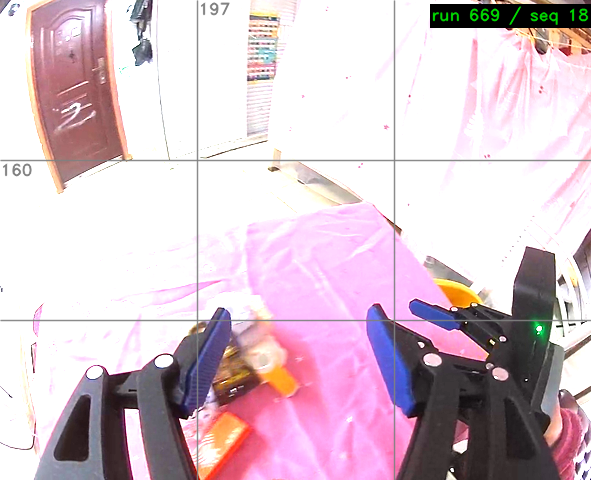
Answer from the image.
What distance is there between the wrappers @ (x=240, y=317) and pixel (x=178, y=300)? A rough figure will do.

13 centimetres

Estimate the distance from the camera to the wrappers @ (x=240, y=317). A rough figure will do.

20 centimetres

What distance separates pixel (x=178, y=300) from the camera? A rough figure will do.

28 centimetres

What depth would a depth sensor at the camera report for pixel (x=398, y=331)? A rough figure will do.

9 centimetres

